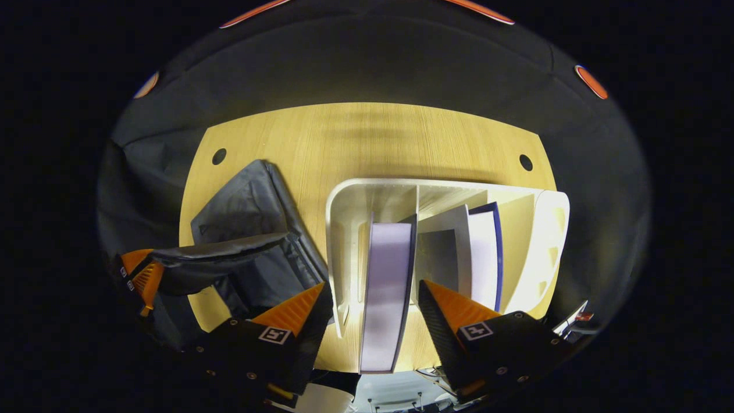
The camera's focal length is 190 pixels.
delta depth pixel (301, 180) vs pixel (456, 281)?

approx. 238 millimetres

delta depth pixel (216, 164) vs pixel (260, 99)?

approx. 79 millimetres

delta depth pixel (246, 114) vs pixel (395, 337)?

approx. 257 millimetres

